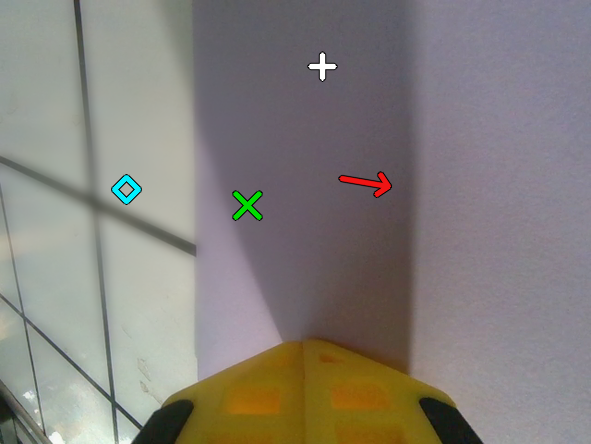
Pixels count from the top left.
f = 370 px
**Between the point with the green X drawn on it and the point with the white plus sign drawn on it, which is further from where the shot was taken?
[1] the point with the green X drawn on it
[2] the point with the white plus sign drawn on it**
1

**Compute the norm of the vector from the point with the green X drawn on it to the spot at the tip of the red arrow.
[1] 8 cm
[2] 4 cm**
2

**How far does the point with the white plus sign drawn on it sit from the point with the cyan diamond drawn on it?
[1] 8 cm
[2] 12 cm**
1

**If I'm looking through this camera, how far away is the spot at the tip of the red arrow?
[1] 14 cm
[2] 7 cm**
2

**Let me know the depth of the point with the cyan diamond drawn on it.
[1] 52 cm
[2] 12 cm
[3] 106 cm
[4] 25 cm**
2

